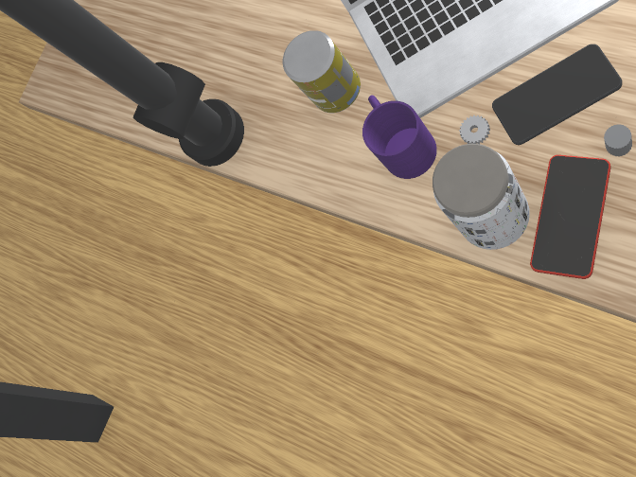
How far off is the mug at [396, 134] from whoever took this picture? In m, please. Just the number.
1.103
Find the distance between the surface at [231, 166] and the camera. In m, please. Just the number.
1.197
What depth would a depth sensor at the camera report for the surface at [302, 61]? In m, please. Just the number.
1.064
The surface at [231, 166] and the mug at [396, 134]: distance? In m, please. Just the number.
0.254
